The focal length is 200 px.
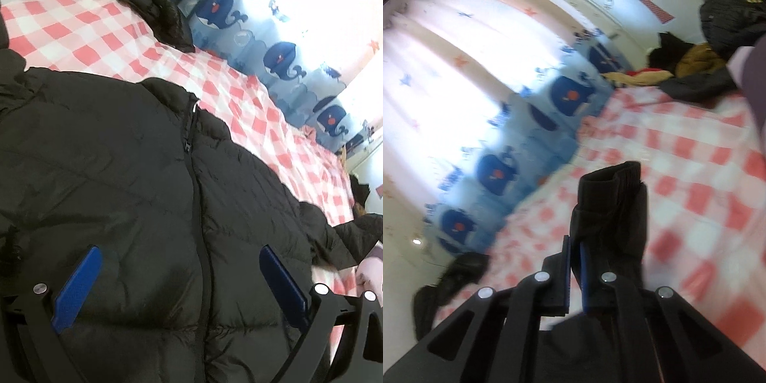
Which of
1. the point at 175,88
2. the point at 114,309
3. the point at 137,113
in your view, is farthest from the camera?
the point at 175,88

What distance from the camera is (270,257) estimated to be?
96 millimetres

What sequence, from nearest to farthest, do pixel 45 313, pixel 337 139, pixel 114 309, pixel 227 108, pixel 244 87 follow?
pixel 45 313, pixel 114 309, pixel 227 108, pixel 244 87, pixel 337 139

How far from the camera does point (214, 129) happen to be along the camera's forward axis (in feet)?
1.306

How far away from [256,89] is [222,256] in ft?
2.473

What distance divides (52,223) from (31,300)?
2.84 inches

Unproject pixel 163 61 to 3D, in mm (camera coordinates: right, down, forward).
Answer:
(-77, -394, 514)

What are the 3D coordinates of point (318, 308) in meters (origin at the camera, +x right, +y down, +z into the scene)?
(0.049, 0.044, 0.055)

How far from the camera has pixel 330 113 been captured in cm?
99.7

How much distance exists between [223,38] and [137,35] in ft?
1.594

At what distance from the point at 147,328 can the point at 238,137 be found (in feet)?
1.697

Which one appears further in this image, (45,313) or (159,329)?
(159,329)

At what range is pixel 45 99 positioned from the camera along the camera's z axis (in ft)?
0.575

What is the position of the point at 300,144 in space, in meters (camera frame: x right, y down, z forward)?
(0.509, -0.217, 0.816)

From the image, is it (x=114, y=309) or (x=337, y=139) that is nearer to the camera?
(x=114, y=309)

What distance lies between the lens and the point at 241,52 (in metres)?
0.794

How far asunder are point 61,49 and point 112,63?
0.437 ft

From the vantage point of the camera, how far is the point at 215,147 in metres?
0.384

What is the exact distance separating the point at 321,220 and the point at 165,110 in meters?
0.393

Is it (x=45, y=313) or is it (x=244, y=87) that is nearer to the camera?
(x=45, y=313)

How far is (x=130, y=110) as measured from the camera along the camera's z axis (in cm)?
25.4

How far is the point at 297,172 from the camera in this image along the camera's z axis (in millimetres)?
613

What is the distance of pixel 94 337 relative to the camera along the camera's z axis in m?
0.084
